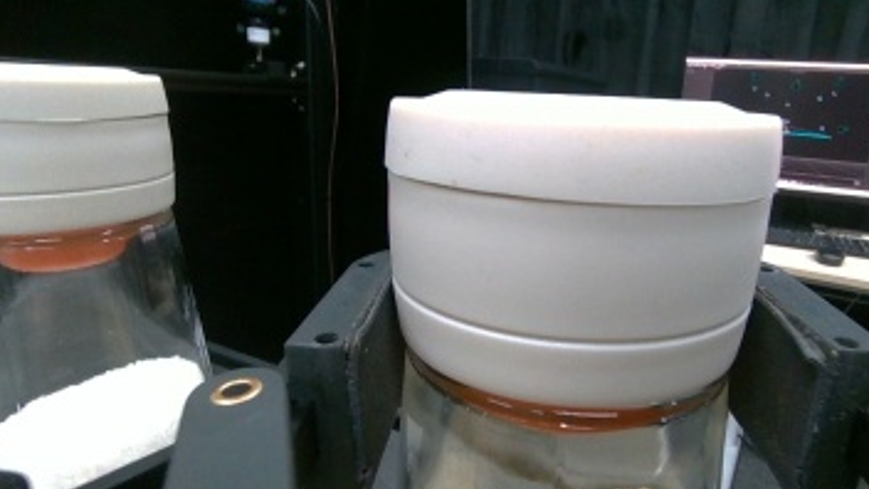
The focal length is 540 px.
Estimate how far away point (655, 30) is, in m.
1.993
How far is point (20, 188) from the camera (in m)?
0.113
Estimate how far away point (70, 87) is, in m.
0.114
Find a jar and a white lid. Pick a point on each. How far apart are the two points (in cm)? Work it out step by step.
Jar: at (99, 366), depth ≈ 13.1 cm
White lid: at (80, 117), depth ≈ 11.6 cm
Difference in the image plane ≈ 5.8 cm
Depth difference = 13.1 − 11.6 = 1.5 cm
Distance = √(difference in the image plane² + depth difference²) = √(5.8² + 1.5²) = 6.0 cm
